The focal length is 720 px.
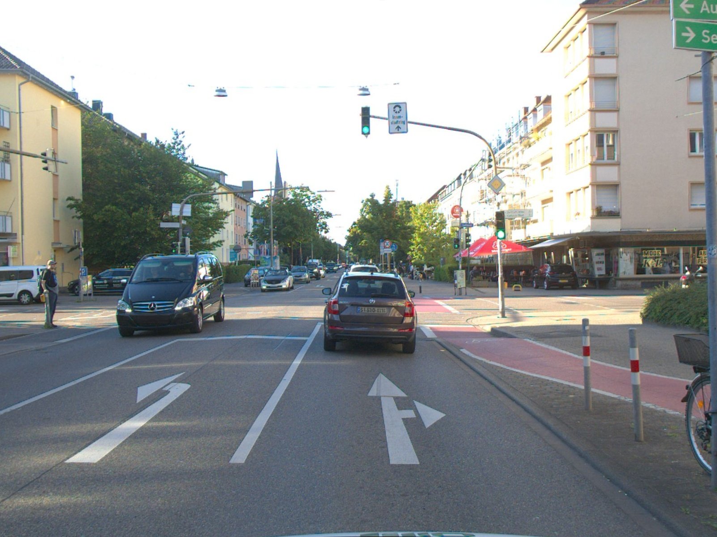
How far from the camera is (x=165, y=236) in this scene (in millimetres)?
46084

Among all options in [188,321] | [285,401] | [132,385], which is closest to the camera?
[285,401]

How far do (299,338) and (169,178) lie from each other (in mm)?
32905

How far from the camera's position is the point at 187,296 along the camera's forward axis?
56.6 ft

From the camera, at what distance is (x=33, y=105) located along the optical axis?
42874 millimetres

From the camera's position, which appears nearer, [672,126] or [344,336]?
[344,336]

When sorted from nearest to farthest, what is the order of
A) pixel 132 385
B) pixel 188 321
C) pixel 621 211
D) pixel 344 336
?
1. pixel 132 385
2. pixel 344 336
3. pixel 188 321
4. pixel 621 211

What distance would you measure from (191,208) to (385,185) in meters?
21.7

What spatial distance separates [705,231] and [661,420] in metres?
34.9

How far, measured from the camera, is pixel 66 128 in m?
47.7

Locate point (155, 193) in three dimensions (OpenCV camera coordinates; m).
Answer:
(-13.09, -4.65, 47.01)

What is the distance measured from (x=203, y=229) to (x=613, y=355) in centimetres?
4123

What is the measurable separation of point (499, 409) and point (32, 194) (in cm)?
4057

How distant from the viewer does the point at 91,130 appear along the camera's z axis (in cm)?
5476

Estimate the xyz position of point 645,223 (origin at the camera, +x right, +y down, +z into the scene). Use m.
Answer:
(15.62, -2.31, 38.86)

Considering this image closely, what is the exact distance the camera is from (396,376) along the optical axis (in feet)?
34.1

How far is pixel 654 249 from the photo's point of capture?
4410 cm

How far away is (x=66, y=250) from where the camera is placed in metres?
47.4

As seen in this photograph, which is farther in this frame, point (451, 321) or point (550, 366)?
point (451, 321)

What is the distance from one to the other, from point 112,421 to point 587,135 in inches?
1442

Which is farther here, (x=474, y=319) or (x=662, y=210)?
(x=662, y=210)

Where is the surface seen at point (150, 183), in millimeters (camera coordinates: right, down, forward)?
(-13008, -5076, 45633)

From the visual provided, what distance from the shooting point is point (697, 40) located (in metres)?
4.87
